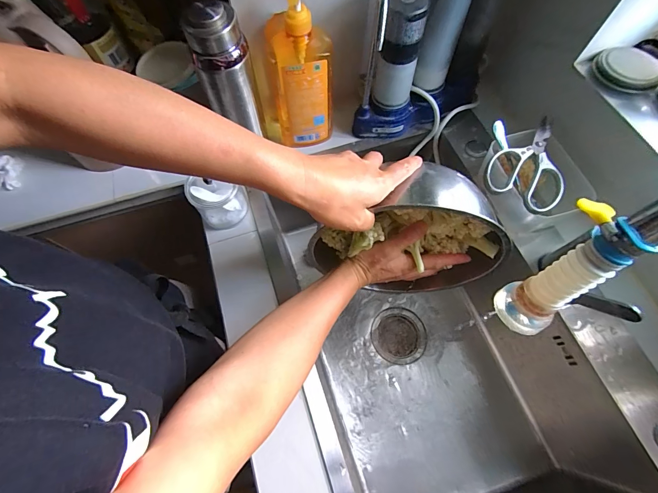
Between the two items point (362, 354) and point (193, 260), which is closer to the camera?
point (362, 354)

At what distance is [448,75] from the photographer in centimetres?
57.7

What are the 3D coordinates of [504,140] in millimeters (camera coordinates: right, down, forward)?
(264, -162, 517)

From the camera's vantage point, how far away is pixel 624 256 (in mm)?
238

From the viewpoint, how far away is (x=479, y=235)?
1.295ft

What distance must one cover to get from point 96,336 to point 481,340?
2.106 ft

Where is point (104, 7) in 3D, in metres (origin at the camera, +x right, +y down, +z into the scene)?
(-0.435, -0.464, 0.621)

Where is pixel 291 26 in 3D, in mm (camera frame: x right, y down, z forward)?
(-50, -288, 429)

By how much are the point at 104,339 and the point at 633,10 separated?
2.358 feet

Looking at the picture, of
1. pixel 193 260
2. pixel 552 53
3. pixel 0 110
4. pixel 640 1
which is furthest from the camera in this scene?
pixel 193 260

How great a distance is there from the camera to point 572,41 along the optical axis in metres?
0.490

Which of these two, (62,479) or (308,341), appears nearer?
(62,479)

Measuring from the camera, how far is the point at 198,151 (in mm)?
240

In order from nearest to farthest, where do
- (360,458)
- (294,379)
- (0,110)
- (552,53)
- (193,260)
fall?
1. (0,110)
2. (294,379)
3. (552,53)
4. (360,458)
5. (193,260)

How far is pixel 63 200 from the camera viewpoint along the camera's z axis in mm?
605

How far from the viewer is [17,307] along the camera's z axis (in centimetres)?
19.3

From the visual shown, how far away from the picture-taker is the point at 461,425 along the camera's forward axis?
0.646m

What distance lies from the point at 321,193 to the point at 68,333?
211 millimetres

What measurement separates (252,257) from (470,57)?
1.583 ft

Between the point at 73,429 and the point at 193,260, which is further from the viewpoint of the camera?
the point at 193,260

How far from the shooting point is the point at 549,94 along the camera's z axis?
53.7 cm

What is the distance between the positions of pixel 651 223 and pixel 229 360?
1.089ft

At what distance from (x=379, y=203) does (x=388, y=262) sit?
0.351ft
